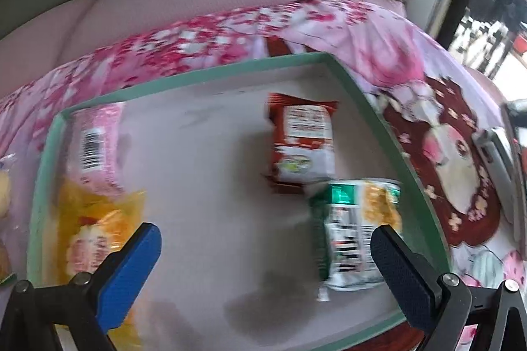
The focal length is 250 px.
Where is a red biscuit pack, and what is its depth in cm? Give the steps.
Position in the image: (303, 153)
Edges: (273, 142), (332, 144)
Size in the image = sqrt((332 - 273)**2 + (144 - 142)**2) = 59 px
True size ~ 4.2 cm
Distance from the camera = focal length * true size / size in the image = 250 * 4.2 / 59 = 17.8 cm
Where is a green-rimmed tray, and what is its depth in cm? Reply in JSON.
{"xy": [226, 303], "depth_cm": 13.8}
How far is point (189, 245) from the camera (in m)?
0.16
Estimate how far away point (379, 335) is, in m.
0.12
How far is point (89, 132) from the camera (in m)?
0.17
